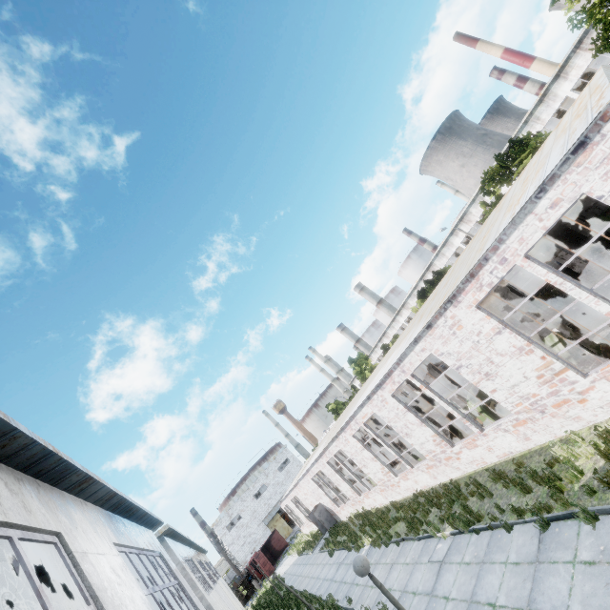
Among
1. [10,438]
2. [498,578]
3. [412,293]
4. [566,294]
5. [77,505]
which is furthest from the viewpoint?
[412,293]

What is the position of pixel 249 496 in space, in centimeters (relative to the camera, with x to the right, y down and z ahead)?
(-1043, 3575, 5706)

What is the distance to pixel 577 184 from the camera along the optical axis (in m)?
6.23

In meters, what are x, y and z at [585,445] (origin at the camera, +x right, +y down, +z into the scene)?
(7.45, 3.73, 8.09)

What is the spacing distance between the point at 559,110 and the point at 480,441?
2080 inches

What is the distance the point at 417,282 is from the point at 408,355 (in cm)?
4059

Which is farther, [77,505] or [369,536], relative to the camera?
[369,536]

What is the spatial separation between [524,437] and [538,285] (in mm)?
14597

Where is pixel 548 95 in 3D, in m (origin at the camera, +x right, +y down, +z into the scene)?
(23.52, -20.20, 29.45)

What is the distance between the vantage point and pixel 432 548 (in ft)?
36.4

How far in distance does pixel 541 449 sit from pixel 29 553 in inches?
527

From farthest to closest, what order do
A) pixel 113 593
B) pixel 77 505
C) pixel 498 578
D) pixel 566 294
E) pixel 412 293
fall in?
pixel 412 293 → pixel 566 294 → pixel 498 578 → pixel 77 505 → pixel 113 593

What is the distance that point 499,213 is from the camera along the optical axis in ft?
32.8

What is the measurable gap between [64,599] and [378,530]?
47.1ft

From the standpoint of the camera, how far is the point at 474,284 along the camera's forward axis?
867 cm

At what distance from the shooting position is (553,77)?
28422 millimetres

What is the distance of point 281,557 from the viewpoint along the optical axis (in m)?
45.0

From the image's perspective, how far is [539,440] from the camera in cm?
978

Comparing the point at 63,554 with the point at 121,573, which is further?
the point at 121,573

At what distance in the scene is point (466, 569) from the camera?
873 cm

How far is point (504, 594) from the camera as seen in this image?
277 inches

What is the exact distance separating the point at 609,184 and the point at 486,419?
893cm

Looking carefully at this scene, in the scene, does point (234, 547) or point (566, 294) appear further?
point (234, 547)
